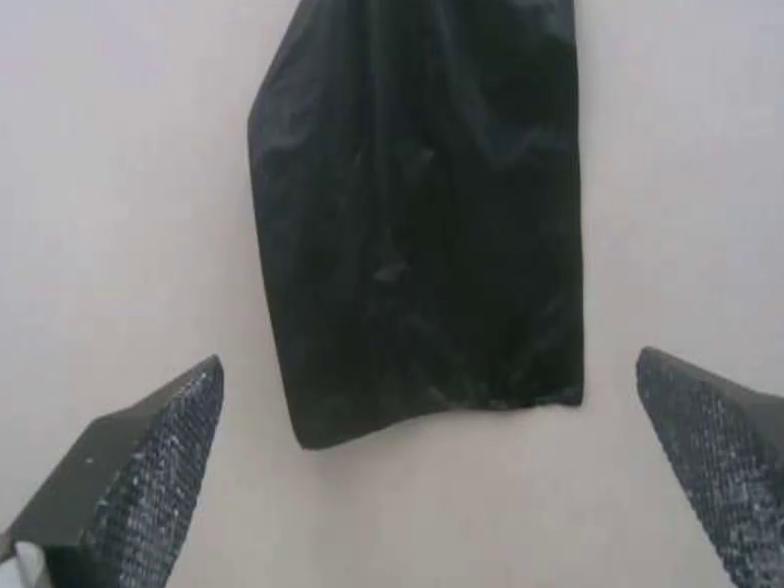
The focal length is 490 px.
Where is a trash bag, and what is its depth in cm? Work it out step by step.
Location: (414, 127)
Endpoints: (256, 221), (579, 214)
Size in the image = sqrt((579 - 256)^2 + (221 - 214)^2) = 323 px
Real size ≈ 27.7 cm
Distance from the camera = focal length * real size / size in the image = 490 * 27.7 / 323 = 42.0 cm
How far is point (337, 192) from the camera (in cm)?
42.6
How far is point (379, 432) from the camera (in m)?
0.549
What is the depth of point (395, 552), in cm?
59.5
